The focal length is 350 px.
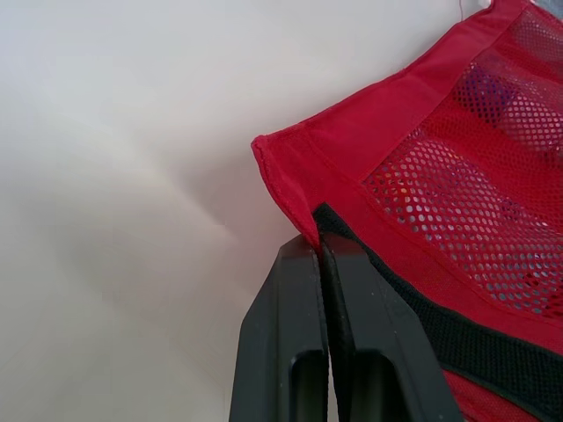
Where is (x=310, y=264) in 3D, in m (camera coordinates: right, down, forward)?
(0.006, 0.011, 0.073)

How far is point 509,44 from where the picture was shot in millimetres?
230

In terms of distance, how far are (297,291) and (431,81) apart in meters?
0.155

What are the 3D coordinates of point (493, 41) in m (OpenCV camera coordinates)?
(0.137, -0.111, 0.222)

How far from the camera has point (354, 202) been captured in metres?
0.116

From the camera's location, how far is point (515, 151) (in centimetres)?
17.6

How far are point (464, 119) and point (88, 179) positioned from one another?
17.0 centimetres

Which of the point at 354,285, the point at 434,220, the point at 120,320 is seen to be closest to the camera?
the point at 354,285

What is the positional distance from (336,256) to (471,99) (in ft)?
0.510

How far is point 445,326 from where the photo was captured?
98mm

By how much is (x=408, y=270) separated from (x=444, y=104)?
10.1 centimetres

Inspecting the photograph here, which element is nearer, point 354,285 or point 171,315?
point 354,285

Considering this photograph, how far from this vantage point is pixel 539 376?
0.096 m

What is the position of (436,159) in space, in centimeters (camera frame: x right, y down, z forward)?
(6.3, -2.2, 14.1)

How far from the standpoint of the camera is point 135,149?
117 mm

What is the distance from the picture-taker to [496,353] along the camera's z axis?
97 mm

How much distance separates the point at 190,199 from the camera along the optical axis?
0.376 feet

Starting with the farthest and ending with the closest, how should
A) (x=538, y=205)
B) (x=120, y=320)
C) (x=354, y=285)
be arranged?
1. (x=538, y=205)
2. (x=120, y=320)
3. (x=354, y=285)

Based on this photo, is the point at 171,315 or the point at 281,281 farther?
the point at 171,315

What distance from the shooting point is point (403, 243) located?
4.56 inches

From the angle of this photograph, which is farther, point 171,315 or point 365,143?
point 365,143

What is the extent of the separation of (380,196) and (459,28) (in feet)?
0.573

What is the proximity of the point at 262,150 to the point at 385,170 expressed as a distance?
0.160ft
